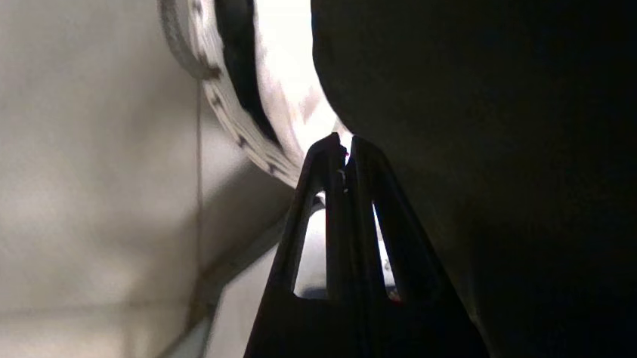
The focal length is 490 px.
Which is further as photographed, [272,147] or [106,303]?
[106,303]

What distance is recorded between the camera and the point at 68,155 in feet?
2.369

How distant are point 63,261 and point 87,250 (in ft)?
0.127

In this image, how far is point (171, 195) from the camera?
0.782 meters

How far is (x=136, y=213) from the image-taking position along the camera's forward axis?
0.771 metres

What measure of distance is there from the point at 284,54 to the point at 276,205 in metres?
0.414

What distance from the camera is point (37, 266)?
744 mm

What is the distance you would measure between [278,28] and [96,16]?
0.383m

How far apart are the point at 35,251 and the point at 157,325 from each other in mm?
226

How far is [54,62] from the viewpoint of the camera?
0.690 m

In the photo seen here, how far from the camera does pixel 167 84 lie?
2.441ft

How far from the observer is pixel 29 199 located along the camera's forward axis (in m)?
0.718

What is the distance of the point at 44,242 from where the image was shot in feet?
2.426

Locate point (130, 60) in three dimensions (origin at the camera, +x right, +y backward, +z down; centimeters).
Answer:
(-28.0, -72.0, -17.8)

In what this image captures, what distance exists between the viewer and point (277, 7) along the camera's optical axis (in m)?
0.449

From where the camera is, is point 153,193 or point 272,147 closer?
point 272,147

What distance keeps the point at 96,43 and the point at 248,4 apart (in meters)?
0.361

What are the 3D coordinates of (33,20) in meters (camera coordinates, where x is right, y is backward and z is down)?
(-0.399, -0.670, -0.222)

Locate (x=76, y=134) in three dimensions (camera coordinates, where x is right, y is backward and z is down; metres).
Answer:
(-0.360, -0.719, -0.068)

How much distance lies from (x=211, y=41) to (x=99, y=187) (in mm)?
410

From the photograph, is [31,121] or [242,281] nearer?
[242,281]
